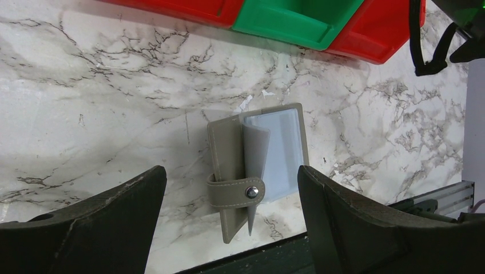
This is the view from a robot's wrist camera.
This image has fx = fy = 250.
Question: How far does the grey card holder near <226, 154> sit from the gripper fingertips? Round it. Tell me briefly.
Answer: The distance separating the grey card holder near <226, 154> from the fingertips is 0.04 m.

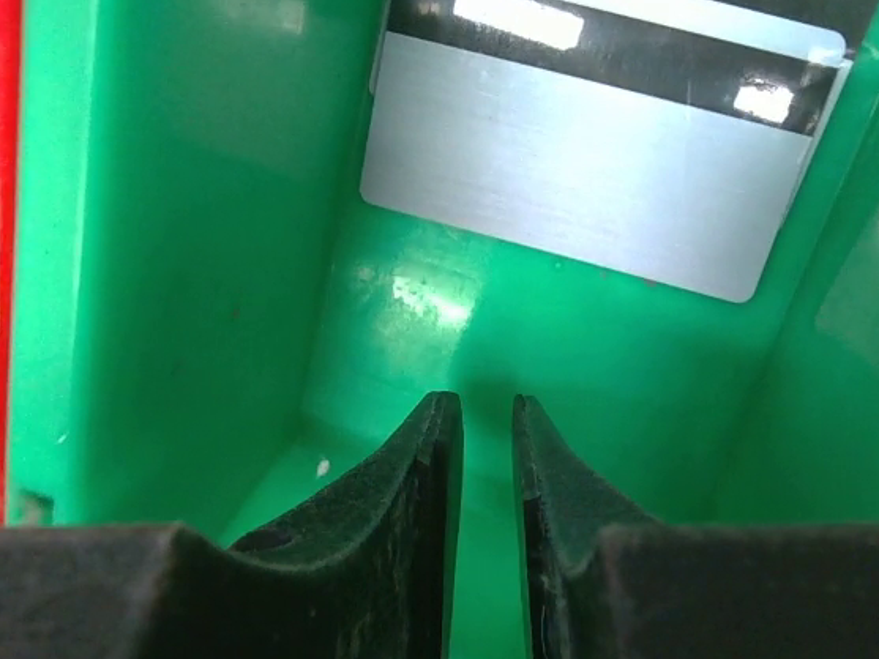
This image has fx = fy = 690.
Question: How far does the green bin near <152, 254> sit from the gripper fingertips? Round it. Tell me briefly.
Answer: The distance separating the green bin near <152, 254> from the fingertips is 0.08 m.

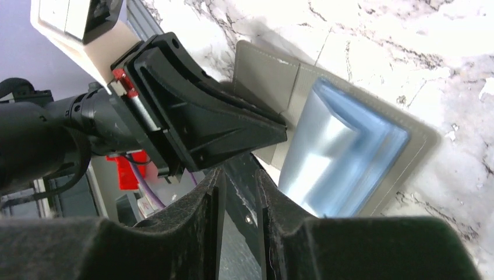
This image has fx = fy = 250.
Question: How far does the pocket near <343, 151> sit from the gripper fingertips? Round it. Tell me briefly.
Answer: The distance separating the pocket near <343, 151> from the fingertips is 0.07 m.

